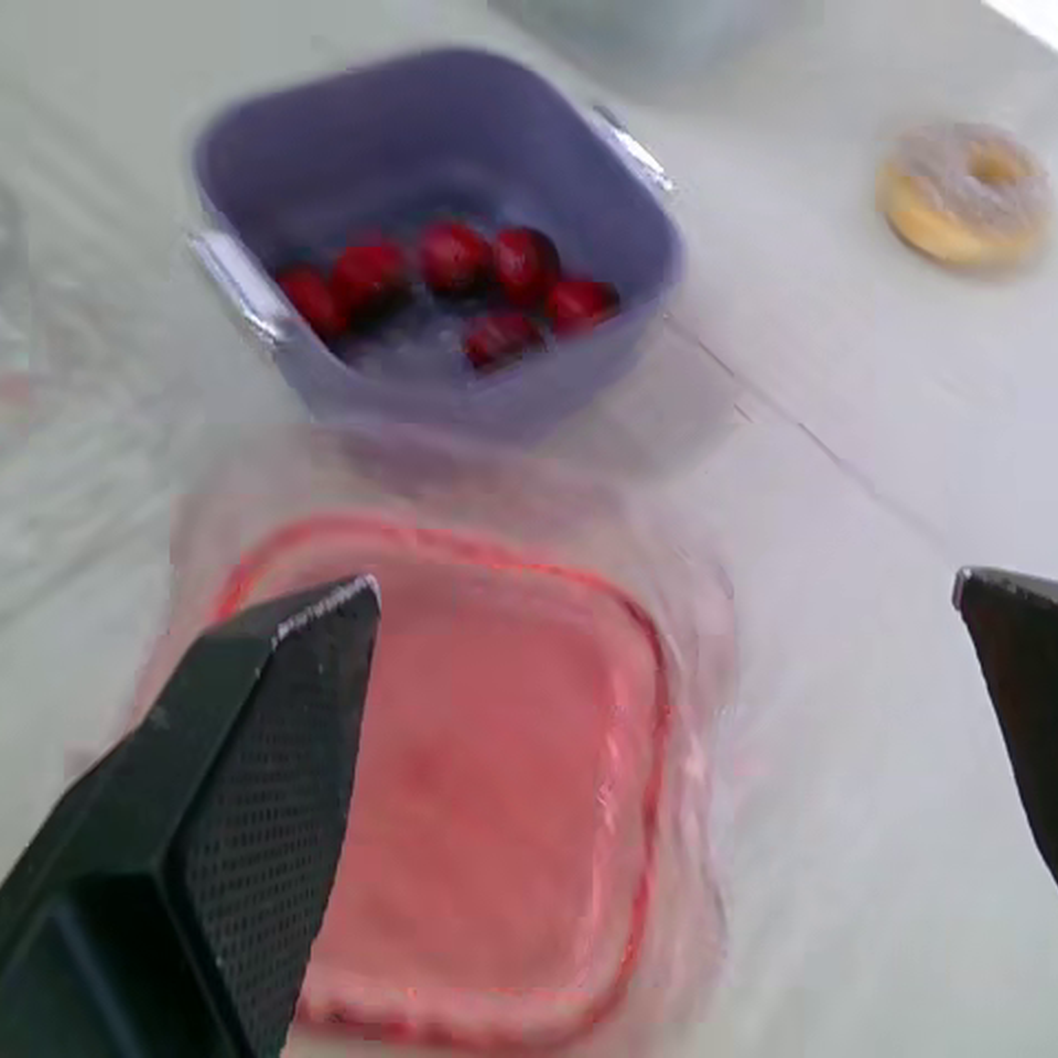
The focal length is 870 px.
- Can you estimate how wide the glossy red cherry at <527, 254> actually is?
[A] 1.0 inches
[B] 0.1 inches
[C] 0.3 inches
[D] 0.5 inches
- A
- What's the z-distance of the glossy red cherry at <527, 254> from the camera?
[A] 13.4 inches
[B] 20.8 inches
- A
